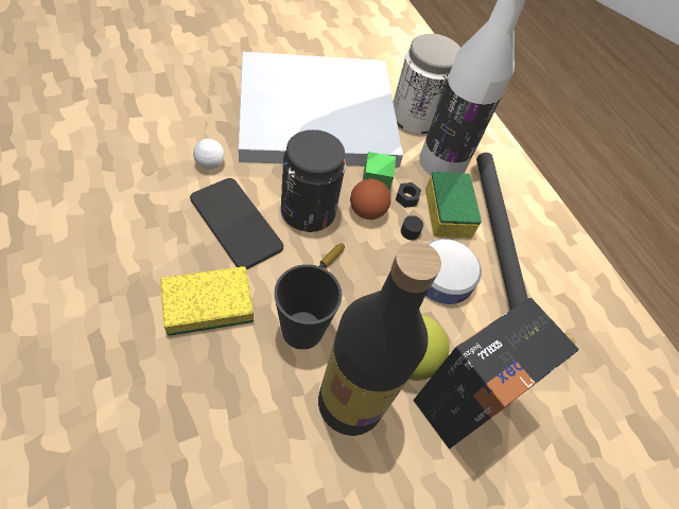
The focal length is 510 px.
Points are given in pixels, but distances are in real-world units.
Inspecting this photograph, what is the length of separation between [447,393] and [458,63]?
0.406 metres

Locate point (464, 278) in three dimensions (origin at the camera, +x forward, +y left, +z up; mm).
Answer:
(651, -159, -30)

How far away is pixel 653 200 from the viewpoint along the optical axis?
1.799 m

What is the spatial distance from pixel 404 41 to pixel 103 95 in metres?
0.544

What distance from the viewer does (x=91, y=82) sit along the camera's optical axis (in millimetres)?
807

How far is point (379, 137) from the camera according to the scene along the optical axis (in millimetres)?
781

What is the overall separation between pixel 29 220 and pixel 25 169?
8.9 centimetres

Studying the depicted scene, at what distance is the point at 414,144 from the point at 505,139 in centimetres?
16.3

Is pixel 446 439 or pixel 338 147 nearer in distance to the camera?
pixel 446 439

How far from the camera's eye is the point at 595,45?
2.299m

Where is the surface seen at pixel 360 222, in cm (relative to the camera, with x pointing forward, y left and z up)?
(72.3, -2.9, 4.6)

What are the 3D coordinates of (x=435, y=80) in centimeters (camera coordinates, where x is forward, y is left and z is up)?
(74.1, -13.9, 25.3)

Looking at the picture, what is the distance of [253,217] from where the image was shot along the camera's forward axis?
69.3 cm

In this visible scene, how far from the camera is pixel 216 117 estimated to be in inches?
31.49

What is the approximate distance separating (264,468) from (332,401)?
108mm

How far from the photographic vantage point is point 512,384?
44.7 cm

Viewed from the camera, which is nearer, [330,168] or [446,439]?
[446,439]

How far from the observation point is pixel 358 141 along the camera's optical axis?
30.31 inches

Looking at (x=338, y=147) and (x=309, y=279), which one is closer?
(x=309, y=279)

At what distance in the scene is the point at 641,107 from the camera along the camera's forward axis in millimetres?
2088

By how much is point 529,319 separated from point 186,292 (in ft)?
1.242
